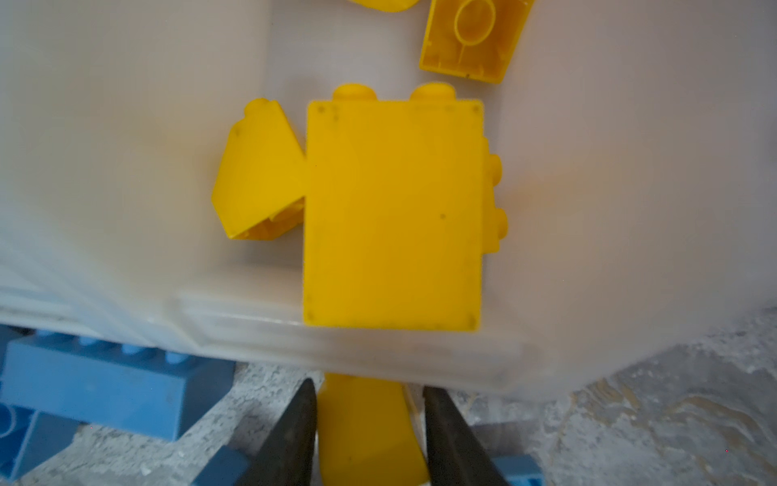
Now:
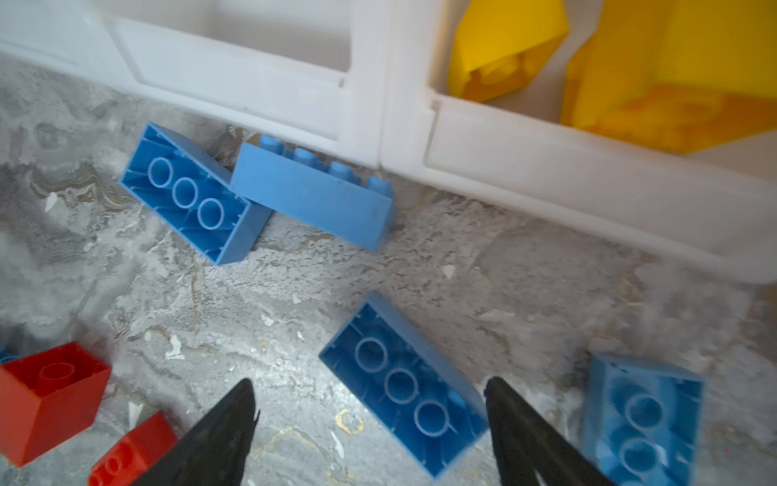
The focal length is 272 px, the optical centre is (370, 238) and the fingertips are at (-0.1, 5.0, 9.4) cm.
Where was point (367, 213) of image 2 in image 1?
[161, 400]
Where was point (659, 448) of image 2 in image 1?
out of view
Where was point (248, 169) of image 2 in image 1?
[19, 373]
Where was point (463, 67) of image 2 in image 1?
[225, 233]
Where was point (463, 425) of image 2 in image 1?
out of view
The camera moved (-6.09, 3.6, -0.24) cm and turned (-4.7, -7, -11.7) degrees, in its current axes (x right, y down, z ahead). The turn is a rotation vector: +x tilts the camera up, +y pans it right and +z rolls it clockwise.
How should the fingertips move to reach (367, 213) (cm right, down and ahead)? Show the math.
In image 1: (161, 400)
Lens distortion: small
Without the rotation = (161, 400) rotated by (4.7, 7, 11.7) degrees = (193, 323)
Disparity in x = 193 − 367 = -174 px
Pixels from centre = 193 − 370 = -177 px
Depth = (focal length × move right − pixels from centre × move ahead) / disparity = (272 × (-6.09) − (-177) × (-0.24)) / (-174) = (-1656.48 − 42.48) / (-174) = -1698.96 / (-174) = 9.8 cm
Right of the camera = (x − centre x) × depth / focal length = (367 − 370) × 9.8 / 272 = -0.1 cm
Down from the camera = (y − centre y) × depth / focal length = (213 − 238) × 9.8 / 272 = -0.9 cm
Offset = (right, down, depth) − fingertips = (-0.1, -0.9, 9.8) − (-0.1, 5.0, 9.4) = (0.0, -5.9, 0.4) cm
Would closing now pinch that exact spot? no
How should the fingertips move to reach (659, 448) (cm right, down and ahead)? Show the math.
In image 1: out of view, so can't triangulate
Depth by eye ≈ 10.4 cm
Right of the camera ≈ 11.1 cm
Down from the camera ≈ 7.5 cm
Offset = (right, down, depth) − fingertips = (11.1, 7.5, 10.4) − (-0.1, 5.0, 9.4) = (11.2, 2.5, 1.0) cm
Would closing now pinch that exact spot? no
